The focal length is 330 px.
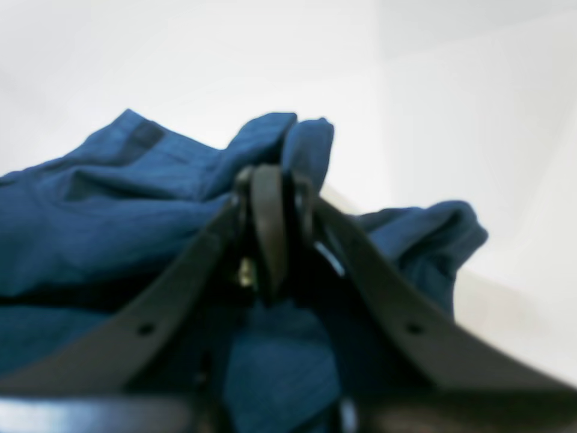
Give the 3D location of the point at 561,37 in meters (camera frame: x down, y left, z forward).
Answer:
(-0.136, -0.207, 0.249)

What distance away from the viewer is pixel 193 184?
0.183m

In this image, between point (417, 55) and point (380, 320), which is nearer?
point (380, 320)

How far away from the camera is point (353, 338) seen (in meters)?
0.073

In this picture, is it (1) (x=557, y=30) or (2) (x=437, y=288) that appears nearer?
(2) (x=437, y=288)

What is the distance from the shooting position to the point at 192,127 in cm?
22.6

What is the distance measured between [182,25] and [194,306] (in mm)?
290

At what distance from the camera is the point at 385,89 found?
233mm

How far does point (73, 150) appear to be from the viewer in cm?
20.1

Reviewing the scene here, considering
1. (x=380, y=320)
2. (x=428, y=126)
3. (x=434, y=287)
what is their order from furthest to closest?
(x=428, y=126) > (x=434, y=287) > (x=380, y=320)

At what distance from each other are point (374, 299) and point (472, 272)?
13.1 cm

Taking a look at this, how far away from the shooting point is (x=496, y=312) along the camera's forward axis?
0.162 m

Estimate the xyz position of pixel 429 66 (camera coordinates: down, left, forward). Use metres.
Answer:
(-0.110, -0.103, 0.241)

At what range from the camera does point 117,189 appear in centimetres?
18.5

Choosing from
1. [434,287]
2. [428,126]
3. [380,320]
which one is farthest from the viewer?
[428,126]

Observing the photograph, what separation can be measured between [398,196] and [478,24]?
0.176 metres

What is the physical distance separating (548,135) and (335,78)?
142mm

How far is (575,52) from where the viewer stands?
242mm

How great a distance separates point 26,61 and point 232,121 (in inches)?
7.74

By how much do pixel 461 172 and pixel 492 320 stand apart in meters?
0.086

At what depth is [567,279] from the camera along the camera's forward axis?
0.550 ft

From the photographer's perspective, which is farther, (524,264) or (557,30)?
(557,30)

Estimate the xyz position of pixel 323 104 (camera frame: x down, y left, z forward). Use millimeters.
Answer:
(-77, -24, 229)
